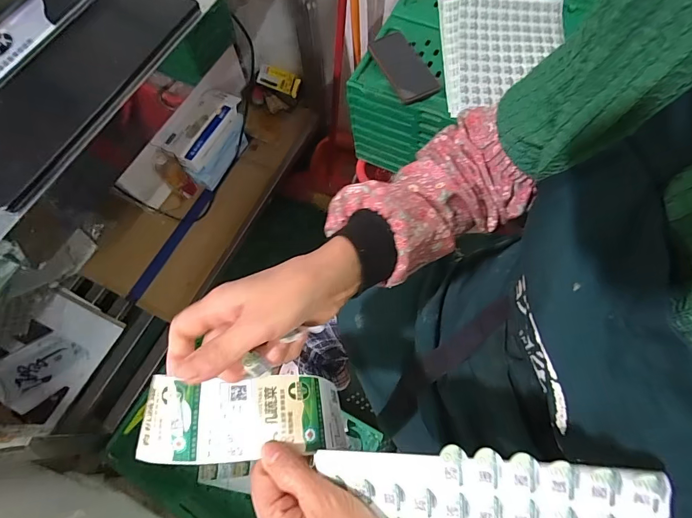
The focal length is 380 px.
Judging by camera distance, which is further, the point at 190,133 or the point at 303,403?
the point at 190,133

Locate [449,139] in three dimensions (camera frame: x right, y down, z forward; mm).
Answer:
(98, -113, 364)

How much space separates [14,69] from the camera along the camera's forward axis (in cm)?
51.6

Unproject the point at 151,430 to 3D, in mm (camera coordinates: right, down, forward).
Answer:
(-140, 123, 276)

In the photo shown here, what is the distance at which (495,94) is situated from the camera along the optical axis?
672mm

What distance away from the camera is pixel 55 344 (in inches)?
42.12

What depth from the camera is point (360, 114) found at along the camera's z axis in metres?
0.771

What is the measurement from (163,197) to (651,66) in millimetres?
1229

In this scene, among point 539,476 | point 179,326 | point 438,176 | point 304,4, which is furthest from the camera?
point 304,4

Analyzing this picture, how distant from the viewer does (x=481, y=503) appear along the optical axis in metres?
0.236

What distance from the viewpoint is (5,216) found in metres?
0.451

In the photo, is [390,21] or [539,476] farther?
[390,21]

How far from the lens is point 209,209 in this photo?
4.133ft

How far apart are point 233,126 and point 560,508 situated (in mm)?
1228

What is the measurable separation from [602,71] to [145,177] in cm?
116.9

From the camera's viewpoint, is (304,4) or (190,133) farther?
(190,133)

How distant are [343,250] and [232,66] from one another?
1.274 m

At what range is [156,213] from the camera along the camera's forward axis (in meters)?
1.205

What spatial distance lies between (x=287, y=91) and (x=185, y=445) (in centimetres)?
128.0

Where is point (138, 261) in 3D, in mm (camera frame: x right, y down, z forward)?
(-659, 7, 1223)

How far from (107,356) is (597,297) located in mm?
1186

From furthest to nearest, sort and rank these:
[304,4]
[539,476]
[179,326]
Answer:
1. [304,4]
2. [179,326]
3. [539,476]

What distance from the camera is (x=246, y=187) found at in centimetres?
129.4
